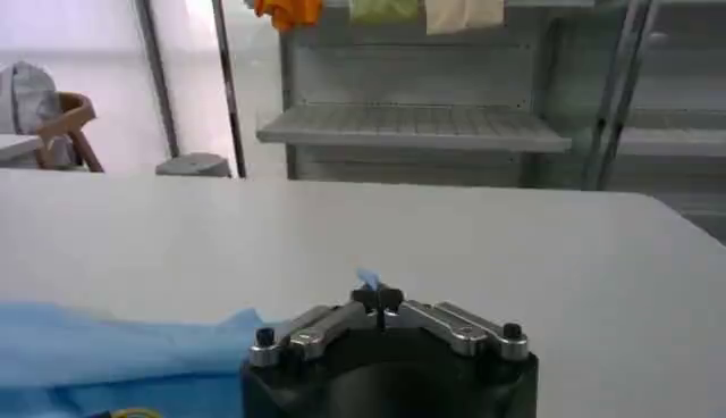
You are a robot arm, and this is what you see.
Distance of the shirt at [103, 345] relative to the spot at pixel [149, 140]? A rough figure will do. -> 192 cm
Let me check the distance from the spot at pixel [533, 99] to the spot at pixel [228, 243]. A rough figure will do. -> 125 cm
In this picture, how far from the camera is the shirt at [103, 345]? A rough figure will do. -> 27 cm
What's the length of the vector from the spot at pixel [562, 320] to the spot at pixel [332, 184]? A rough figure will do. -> 37 cm
